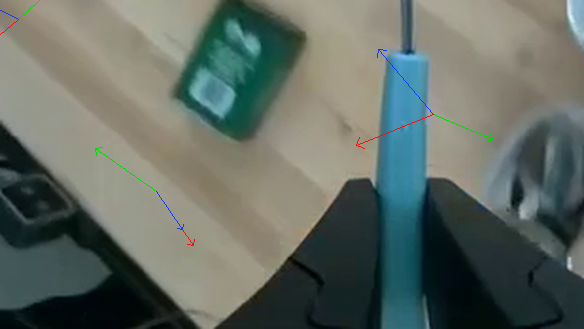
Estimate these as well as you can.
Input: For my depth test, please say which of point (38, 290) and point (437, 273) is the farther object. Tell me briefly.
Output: Point (38, 290).
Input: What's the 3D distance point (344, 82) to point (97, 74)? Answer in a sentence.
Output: It comes to 0.201 m.
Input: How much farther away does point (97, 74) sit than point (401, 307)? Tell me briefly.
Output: Just about 0.385 m.
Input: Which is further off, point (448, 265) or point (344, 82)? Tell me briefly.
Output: Point (344, 82).
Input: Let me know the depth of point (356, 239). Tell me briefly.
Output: 0.083 m, roughly.
